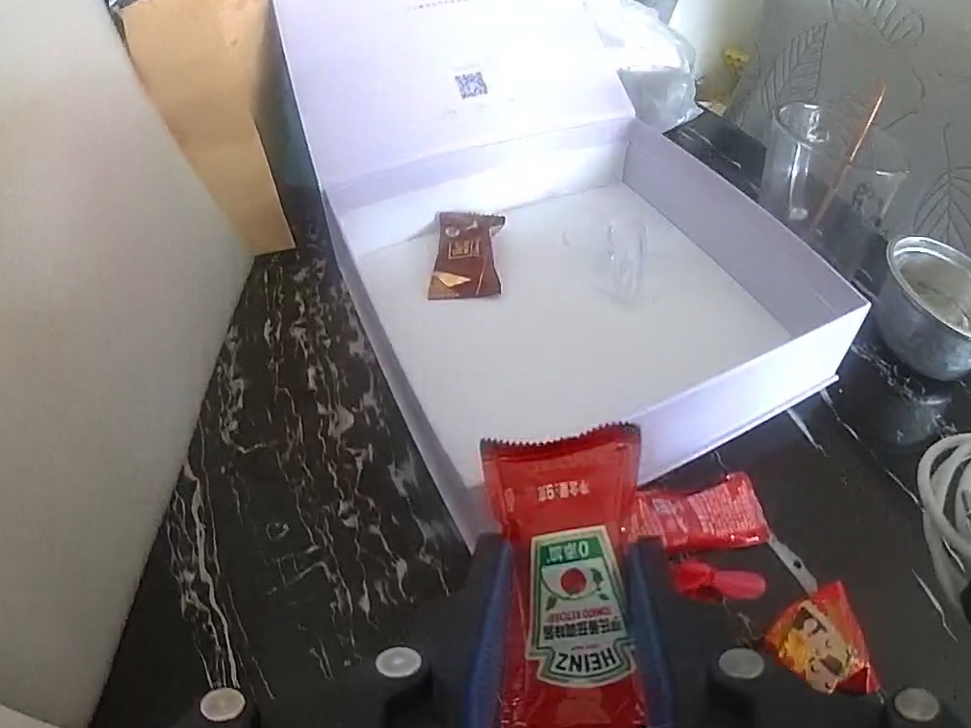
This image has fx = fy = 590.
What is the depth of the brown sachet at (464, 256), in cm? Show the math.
Real size ≈ 3.6 cm
Opposite edges: (435, 255), (494, 258)
Size in the image = sqrt((494 - 435)^2 + (258 - 255)^2) = 59 px
Distance from the camera = focal length * real size / size in the image = 590 * 3.6 / 59 = 36.0 cm
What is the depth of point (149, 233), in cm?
24.7
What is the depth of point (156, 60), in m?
0.233
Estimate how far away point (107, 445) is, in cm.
20.4
